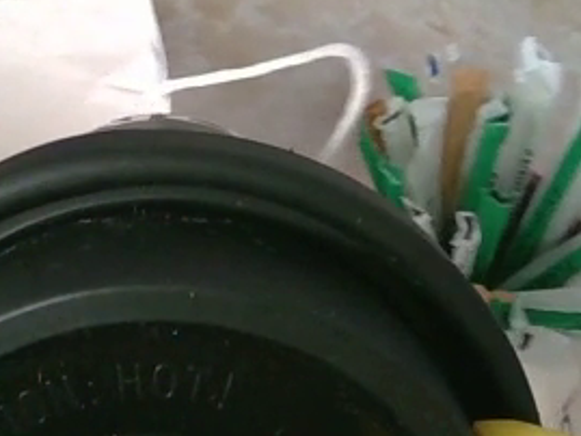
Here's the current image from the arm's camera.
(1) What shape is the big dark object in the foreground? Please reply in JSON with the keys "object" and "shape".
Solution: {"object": "big dark object in the foreground", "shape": "round"}
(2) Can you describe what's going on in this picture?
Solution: A black cup lid with raised lettering fills much of the view, seen from close above. A white string runs from behind it to a pale, paper-like piece at the upper left. On the right is a bunch of thin packets or sticks in green, white and brown, all on a light, mottled surface.
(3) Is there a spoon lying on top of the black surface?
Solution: No, there is no spoon on it.
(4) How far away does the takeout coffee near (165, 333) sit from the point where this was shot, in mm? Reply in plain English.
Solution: In this image, the depth of the takeout coffee near (165, 333) is roughly 77 millimetres.
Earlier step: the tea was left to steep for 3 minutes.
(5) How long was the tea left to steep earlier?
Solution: It was left to steep for 3 minutes.
